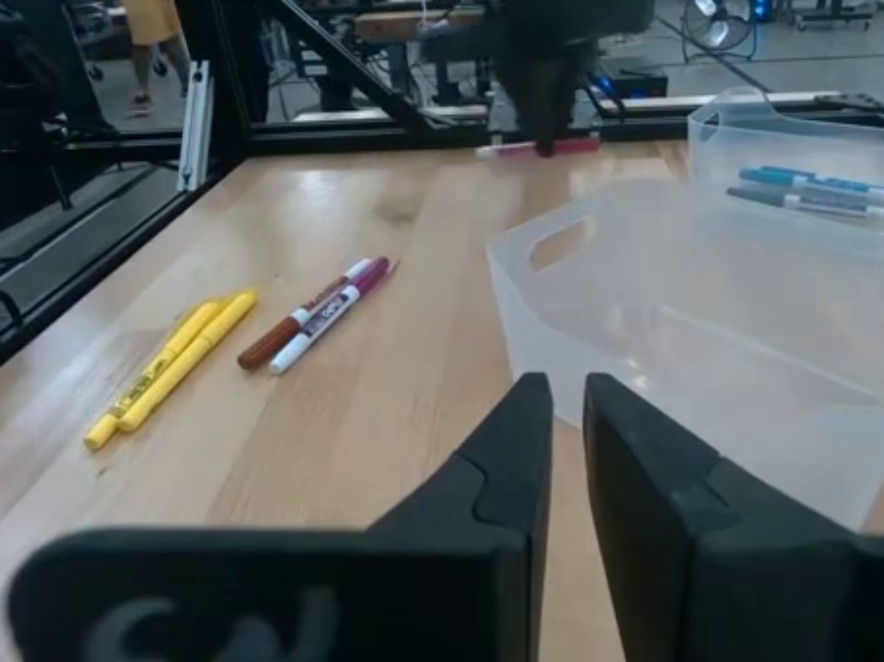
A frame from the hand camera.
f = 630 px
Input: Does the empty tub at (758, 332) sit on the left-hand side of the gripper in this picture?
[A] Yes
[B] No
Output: B
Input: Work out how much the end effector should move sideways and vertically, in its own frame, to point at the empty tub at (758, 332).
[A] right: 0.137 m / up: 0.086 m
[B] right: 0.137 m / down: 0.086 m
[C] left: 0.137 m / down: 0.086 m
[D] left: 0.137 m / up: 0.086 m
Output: B
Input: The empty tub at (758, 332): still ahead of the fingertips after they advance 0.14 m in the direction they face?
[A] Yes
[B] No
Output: A
